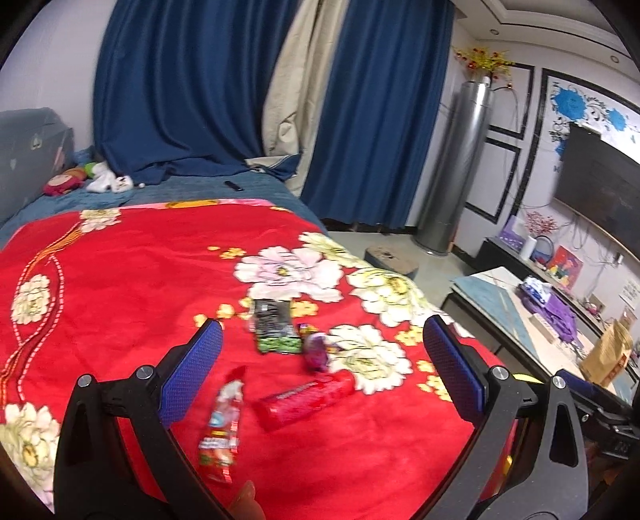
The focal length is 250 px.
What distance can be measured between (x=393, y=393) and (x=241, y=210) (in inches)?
18.87

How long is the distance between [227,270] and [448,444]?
14.64 inches

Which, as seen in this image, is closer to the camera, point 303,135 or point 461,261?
point 303,135

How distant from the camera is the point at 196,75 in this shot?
1.046 meters

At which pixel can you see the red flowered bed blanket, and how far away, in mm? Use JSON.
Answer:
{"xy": [132, 280], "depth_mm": 267}

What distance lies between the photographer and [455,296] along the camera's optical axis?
0.828 metres

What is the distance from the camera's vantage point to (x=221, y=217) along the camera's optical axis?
0.496 metres

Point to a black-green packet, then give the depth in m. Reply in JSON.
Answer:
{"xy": [276, 326], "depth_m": 0.266}

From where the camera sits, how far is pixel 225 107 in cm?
126.3

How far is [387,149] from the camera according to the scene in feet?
6.202

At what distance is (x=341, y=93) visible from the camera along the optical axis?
149.4 cm

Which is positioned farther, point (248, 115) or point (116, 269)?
point (248, 115)

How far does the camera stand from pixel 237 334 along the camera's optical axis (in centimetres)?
25.6

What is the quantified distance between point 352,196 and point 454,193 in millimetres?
1009

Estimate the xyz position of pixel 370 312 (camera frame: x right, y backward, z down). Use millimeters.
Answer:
(73, -346, 83)

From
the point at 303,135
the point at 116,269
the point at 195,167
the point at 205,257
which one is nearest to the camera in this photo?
the point at 116,269

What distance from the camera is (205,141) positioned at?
131.5 cm

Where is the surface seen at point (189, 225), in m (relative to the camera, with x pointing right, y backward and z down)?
(-0.258, -0.438, -0.059)

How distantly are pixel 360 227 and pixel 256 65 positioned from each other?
1.648 m
